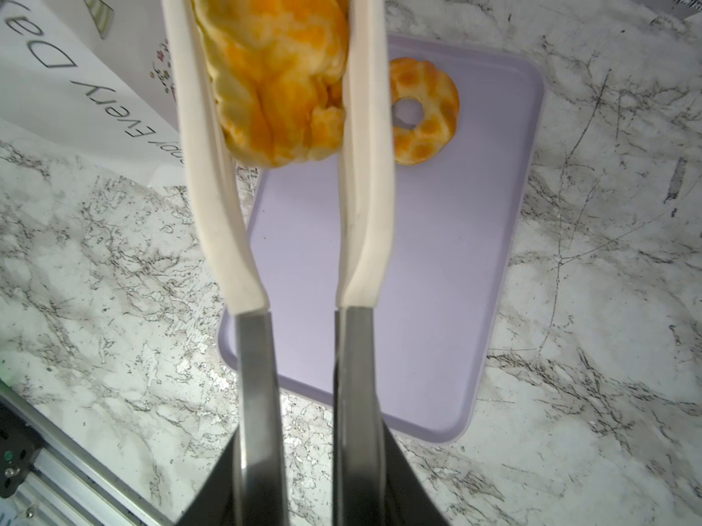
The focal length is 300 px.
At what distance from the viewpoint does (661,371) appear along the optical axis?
0.320m

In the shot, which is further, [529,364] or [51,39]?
[529,364]

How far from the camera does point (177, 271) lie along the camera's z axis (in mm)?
322

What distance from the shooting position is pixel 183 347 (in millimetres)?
318

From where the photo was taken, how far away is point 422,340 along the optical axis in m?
0.316

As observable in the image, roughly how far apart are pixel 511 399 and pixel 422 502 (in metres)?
0.300

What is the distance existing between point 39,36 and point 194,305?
0.819ft

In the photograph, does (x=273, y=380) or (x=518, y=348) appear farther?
(x=518, y=348)

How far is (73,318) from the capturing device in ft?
1.046

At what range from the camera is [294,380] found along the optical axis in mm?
314

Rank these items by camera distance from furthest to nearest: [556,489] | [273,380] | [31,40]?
[556,489], [31,40], [273,380]

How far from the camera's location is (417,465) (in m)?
0.313

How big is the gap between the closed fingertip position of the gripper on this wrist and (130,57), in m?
0.210

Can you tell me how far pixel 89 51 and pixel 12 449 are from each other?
0.435 m

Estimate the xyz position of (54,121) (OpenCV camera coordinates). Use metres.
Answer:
(-0.218, -0.098, 0.186)

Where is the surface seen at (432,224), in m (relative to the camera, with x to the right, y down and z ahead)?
(0.083, -0.039, 0.322)

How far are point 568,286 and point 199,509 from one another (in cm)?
36.3

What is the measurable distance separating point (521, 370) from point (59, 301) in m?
0.526

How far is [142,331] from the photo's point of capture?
1.045 feet

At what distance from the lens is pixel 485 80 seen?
0.331 m

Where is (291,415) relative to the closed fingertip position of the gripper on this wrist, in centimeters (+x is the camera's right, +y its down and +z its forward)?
(-5.3, 10.5, 22.0)

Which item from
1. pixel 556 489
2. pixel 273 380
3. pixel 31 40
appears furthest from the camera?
pixel 556 489

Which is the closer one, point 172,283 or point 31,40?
point 31,40

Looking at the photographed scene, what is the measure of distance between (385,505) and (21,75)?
26.2cm

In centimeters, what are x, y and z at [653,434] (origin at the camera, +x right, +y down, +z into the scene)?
(27.7, 14.8, 31.7)

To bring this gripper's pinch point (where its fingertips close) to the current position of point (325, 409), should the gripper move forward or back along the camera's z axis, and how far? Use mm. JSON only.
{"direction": "forward", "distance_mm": 220}

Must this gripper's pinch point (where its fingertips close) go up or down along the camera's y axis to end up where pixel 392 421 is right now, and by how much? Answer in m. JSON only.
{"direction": "down", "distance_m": 0.102}
